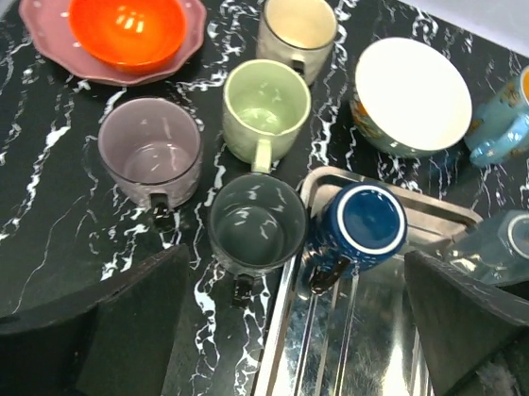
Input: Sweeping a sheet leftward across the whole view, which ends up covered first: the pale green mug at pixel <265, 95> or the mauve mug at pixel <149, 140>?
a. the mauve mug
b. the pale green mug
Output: b. the pale green mug
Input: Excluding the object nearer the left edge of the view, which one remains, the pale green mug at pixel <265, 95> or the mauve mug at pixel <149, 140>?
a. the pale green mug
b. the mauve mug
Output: a. the pale green mug
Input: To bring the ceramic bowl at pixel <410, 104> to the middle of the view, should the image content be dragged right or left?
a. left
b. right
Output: a. left
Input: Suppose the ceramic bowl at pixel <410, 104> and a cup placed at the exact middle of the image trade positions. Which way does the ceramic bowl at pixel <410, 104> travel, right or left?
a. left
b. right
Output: a. left
